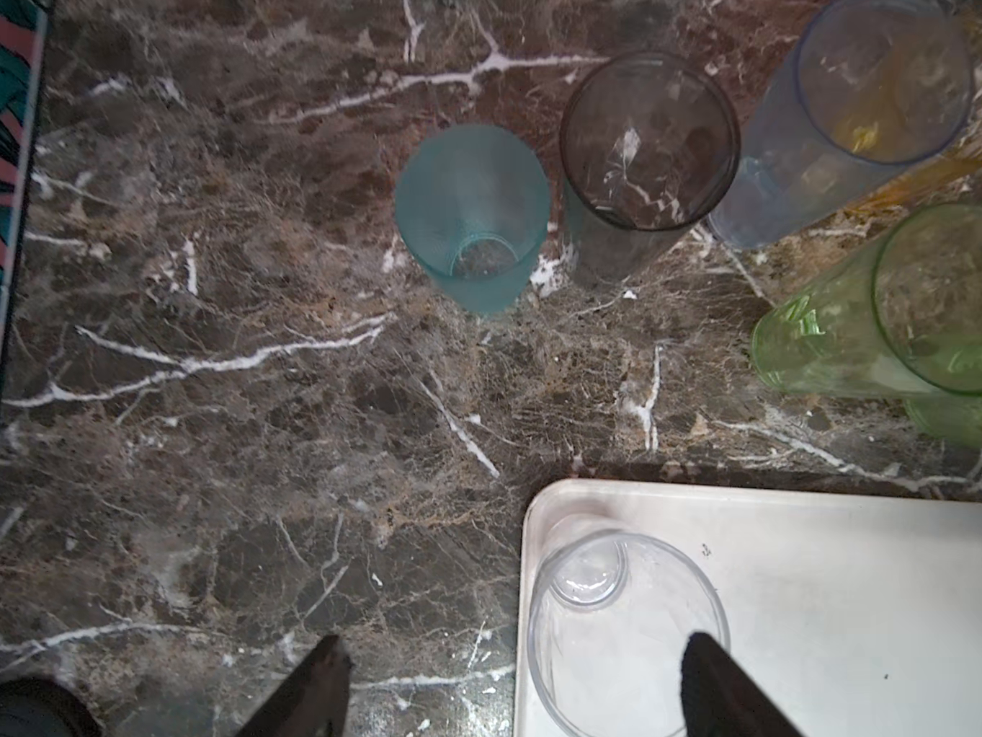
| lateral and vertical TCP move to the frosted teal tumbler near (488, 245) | left by 0.017 metres / up by 0.012 metres |
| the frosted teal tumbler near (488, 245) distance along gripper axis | 0.301 metres |
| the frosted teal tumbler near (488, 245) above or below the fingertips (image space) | above |
